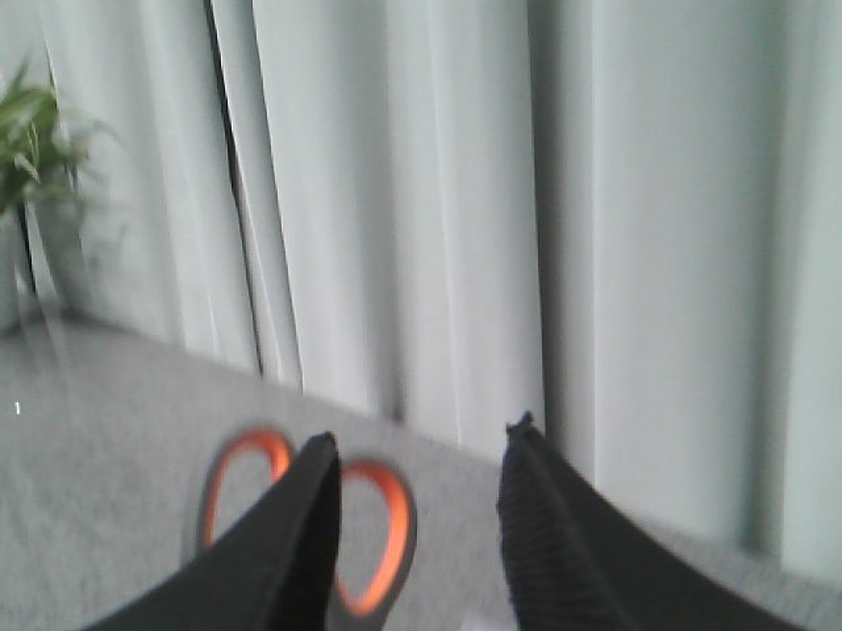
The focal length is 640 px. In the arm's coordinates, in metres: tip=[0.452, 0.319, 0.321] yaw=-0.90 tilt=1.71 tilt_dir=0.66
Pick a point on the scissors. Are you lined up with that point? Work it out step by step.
Scissors: pixel (363, 611)
Spot straight below the gripper: below the picture
Gap right in the picture: about -0.025 m
Gap up in the picture: about 0.060 m
Picture right, in the arm's axes = (cos(yaw), sin(yaw)) = (cos(-0.90), sin(-0.90)) = (0.622, -0.783)
Picture up, in the arm's axes = (-sin(yaw), cos(yaw)) = (0.783, 0.622)
Move = gap right * picture right + gap up * picture up = -0.025 * (0.622, -0.783) + 0.060 * (0.783, 0.622) = (0.031, 0.057) m
New position = tip + move = (0.452, 0.319) + (0.031, 0.057) = (0.483, 0.376) m
Distance to move = sqrt(0.031^2 + 0.057^2) = 0.065 m
Lined up (within 0.02 m)? 0.065 >= 0.02, so no
